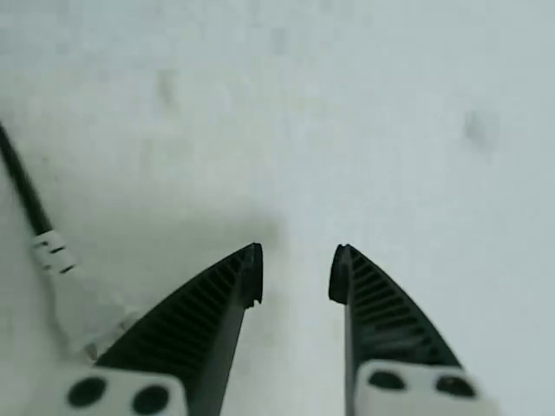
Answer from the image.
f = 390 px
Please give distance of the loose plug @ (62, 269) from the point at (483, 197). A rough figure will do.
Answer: 18 centimeters
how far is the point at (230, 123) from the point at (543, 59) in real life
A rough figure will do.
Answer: 16 centimeters
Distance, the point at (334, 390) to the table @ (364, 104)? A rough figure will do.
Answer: 12 centimeters
